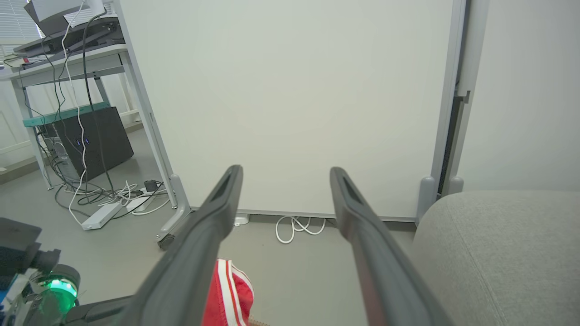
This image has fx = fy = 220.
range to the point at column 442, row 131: 63.2 cm
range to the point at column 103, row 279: 76.1 cm
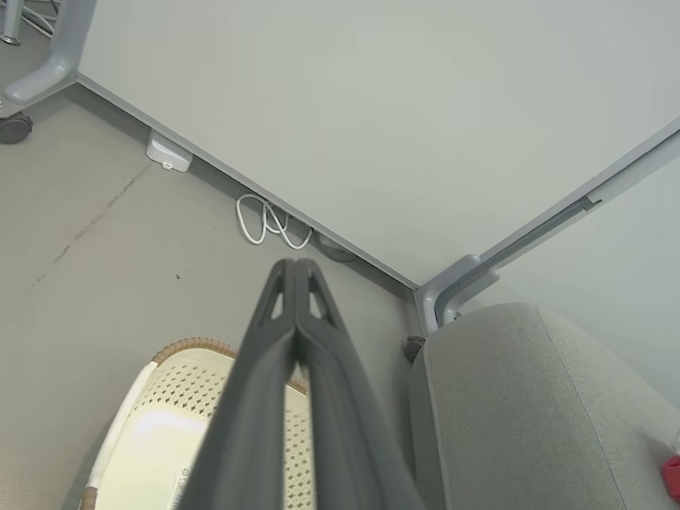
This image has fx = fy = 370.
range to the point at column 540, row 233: 88.5 cm
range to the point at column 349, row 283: 94.6 cm
